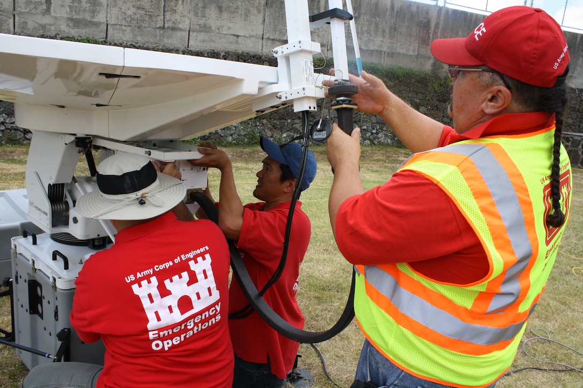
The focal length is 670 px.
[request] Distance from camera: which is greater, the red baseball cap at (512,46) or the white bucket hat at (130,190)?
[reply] white bucket hat
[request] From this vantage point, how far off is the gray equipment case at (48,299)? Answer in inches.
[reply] 85.8
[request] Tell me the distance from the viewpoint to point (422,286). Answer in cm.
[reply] 153.0
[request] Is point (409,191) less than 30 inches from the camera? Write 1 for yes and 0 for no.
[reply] 0
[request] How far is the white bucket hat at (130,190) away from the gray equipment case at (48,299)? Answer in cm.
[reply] 62.0
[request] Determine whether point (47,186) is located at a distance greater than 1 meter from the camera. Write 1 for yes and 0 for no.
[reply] 1
